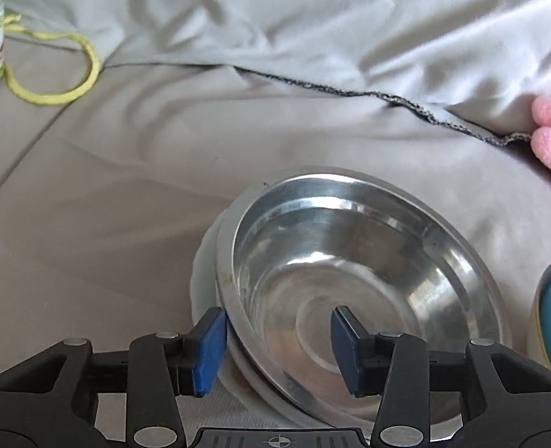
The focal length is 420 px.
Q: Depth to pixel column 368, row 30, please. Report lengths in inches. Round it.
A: 18 inches
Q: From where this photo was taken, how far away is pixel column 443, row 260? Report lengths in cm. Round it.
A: 21 centimeters
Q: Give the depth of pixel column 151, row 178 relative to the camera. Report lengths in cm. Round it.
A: 33 centimeters
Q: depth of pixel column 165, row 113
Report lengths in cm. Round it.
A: 39 centimeters
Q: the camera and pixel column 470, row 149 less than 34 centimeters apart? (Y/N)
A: N
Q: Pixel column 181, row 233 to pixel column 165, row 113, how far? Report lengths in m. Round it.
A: 0.15 meters
